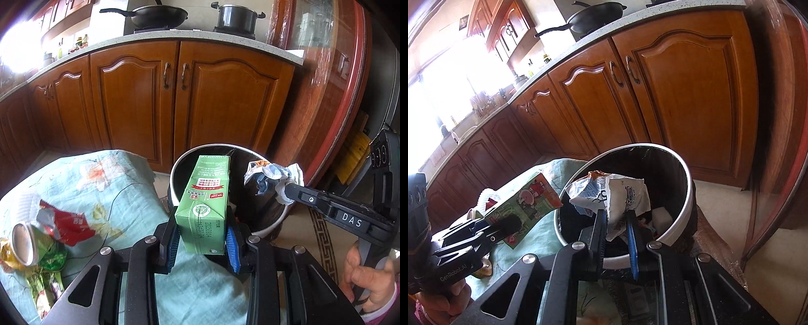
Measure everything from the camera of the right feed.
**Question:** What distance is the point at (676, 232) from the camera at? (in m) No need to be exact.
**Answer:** approx. 0.15 m

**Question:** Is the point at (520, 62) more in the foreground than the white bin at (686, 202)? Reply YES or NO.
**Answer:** NO

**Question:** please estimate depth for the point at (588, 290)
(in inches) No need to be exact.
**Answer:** approx. 7 in

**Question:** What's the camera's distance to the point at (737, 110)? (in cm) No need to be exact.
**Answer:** approx. 38 cm

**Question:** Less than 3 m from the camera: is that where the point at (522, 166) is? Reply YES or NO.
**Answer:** YES

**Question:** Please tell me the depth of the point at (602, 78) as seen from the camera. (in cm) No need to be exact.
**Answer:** approx. 61 cm

